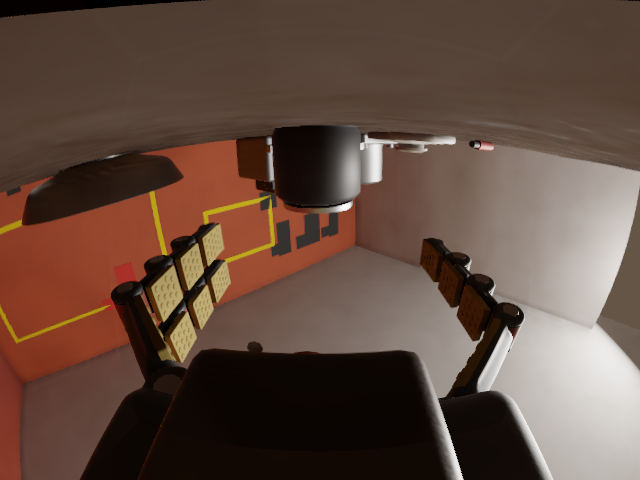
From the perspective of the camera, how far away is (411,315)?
1.750m

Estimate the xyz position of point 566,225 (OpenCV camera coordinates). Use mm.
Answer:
(1726, -102, 1326)

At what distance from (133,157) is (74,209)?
13.5 cm

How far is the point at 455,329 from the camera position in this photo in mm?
1564

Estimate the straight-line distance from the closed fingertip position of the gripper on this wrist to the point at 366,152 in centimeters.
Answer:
89.4

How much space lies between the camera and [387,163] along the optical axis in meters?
2.329

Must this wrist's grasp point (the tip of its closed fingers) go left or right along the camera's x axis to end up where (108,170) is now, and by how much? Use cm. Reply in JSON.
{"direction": "left", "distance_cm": 27.8}

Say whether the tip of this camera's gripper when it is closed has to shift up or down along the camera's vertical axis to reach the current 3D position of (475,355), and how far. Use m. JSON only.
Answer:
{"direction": "down", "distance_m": 0.029}

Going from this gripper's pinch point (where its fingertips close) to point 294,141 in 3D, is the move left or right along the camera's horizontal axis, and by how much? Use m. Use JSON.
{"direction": "left", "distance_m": 0.024}

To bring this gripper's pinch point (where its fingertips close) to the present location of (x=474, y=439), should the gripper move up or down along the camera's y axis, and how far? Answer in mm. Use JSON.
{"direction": "down", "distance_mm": 27}

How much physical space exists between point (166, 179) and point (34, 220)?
0.212 metres

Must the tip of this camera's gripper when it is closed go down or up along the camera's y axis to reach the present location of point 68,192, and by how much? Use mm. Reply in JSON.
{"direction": "up", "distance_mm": 68}

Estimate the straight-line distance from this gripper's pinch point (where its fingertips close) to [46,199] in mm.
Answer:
362

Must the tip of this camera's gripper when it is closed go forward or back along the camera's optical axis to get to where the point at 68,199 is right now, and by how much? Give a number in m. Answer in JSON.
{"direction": "forward", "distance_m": 0.059}

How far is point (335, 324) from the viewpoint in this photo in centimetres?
171.1

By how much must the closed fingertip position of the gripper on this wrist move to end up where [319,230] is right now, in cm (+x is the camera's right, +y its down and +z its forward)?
(-0.6, -9.6, 230.0)

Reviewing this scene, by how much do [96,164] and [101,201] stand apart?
8.4 centimetres

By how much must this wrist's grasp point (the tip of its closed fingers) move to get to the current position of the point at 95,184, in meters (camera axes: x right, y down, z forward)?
(-0.283, -0.078, 0.081)

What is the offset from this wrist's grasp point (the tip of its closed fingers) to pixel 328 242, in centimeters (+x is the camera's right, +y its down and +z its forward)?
(8.1, 1.5, 243.7)

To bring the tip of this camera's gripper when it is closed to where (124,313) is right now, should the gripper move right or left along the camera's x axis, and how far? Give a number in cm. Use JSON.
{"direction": "left", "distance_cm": 7.6}
